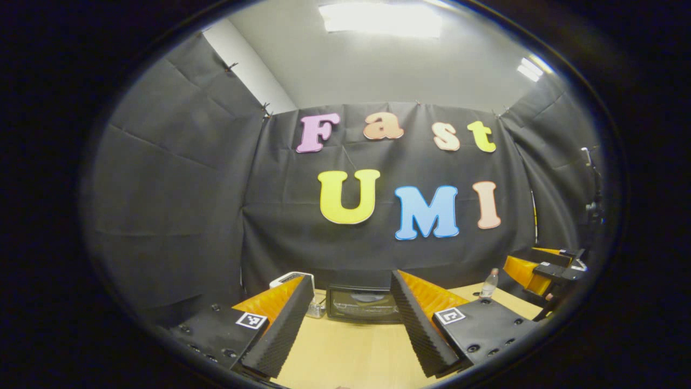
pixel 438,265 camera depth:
78 centimetres
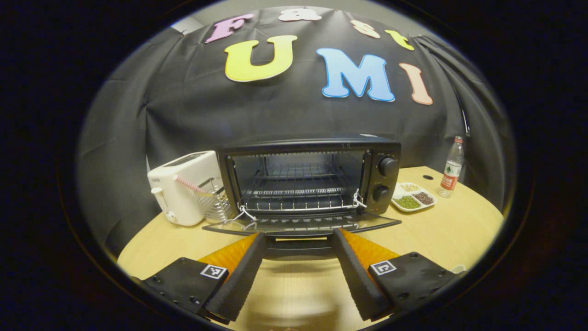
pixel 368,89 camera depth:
50 centimetres
